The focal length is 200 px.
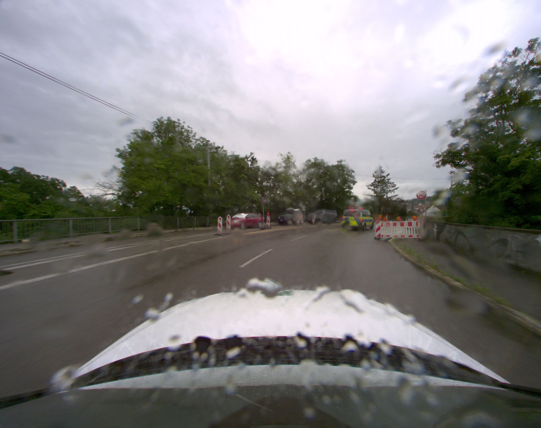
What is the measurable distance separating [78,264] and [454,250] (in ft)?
41.2

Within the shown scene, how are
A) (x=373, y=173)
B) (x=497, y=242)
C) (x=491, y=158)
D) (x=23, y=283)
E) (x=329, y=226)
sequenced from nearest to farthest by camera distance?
(x=23, y=283) → (x=497, y=242) → (x=491, y=158) → (x=329, y=226) → (x=373, y=173)

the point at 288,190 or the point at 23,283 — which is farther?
the point at 288,190

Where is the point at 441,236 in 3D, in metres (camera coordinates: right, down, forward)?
(7.10, 0.99, 8.57)

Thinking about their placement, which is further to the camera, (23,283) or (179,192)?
(179,192)

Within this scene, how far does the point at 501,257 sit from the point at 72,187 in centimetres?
7701

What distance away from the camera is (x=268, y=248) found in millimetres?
8820

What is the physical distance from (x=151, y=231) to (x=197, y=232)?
3.03m

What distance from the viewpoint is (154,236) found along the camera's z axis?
12483 millimetres

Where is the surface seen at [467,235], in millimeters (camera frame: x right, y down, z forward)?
(6420, 725, 6712)

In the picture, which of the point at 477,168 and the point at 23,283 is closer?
the point at 23,283

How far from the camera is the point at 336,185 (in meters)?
32.5

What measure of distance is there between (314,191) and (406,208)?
20.5 meters

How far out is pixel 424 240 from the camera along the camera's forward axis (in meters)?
10.6

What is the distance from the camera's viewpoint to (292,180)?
28.6 m

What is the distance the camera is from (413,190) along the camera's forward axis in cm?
1445

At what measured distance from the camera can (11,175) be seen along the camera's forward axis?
4182cm

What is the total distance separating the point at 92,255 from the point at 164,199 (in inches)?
335

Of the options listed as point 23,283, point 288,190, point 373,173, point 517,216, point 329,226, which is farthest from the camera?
point 373,173

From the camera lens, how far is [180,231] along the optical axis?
14822mm

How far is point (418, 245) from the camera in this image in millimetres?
9036

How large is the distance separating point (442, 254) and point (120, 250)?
39.9 feet

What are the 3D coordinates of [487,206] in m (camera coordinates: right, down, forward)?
(15.33, -0.48, 14.59)
